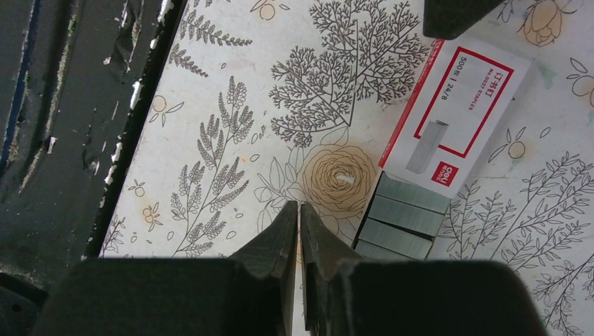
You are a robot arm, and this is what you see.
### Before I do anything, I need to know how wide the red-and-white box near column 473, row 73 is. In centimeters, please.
Roughly 4.0cm.

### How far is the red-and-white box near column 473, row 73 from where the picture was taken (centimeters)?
Roughly 13.1cm.

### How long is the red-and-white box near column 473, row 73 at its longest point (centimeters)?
Roughly 6.7cm.

